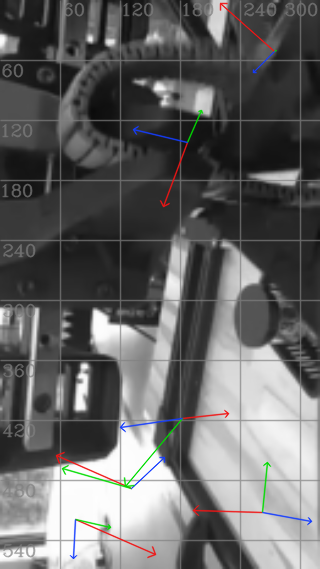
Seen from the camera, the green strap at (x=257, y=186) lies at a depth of 97 mm.
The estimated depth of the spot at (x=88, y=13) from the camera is 147 mm.
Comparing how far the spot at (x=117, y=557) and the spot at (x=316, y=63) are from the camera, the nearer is the spot at (x=316, y=63).
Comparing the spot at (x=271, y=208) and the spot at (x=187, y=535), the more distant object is the spot at (x=187, y=535).
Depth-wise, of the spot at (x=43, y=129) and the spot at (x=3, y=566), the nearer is the spot at (x=43, y=129).
